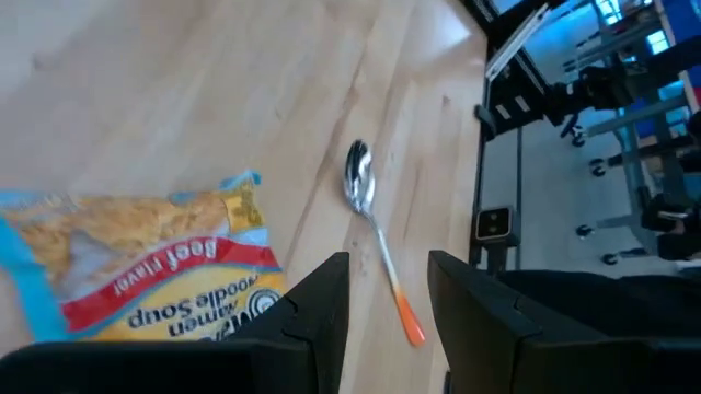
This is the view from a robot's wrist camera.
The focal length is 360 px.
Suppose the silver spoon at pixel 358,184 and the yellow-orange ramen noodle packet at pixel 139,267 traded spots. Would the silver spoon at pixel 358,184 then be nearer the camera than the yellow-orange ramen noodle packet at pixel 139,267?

Yes.

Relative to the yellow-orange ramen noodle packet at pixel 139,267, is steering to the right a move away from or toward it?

Away from.

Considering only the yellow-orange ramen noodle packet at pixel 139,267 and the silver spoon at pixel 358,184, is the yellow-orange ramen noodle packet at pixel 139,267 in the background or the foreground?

The foreground.

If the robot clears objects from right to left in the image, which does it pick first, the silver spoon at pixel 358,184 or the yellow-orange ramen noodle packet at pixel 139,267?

The silver spoon.

